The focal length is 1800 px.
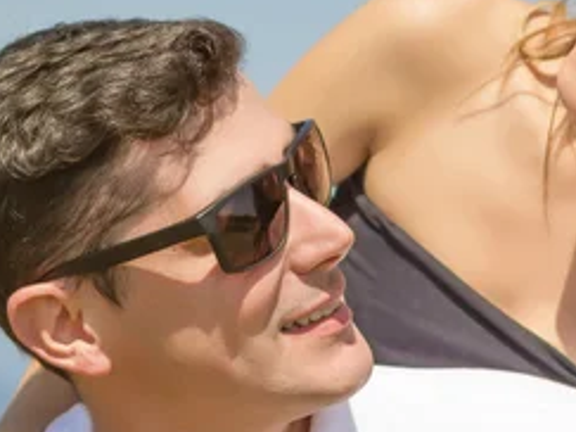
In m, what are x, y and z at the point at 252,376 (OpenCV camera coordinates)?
(-0.05, 0.25, 2.76)

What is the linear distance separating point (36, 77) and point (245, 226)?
1.40ft

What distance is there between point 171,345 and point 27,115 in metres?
0.42

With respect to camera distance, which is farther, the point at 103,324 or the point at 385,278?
the point at 385,278

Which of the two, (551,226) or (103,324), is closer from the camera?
(103,324)

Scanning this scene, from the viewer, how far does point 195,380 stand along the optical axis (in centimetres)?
282

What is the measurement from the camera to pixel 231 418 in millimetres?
2836

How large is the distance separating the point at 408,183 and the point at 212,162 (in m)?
0.82

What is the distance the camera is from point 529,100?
3.48m

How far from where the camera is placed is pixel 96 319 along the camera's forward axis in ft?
9.38

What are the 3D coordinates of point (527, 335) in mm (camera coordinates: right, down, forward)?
(450, 225, 3368)

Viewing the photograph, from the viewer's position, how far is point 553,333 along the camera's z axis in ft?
11.2

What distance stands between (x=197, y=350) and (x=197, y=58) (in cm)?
46

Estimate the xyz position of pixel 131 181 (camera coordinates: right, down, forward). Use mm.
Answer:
(-240, -52, 2790)

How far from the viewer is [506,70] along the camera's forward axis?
3.53 meters

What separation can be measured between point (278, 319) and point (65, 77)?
1.65 feet

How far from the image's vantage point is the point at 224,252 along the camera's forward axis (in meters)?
2.73

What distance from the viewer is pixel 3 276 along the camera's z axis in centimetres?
293

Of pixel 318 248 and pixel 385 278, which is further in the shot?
pixel 385 278

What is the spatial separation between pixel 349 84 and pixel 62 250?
2.96 feet

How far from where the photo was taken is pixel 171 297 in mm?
2800
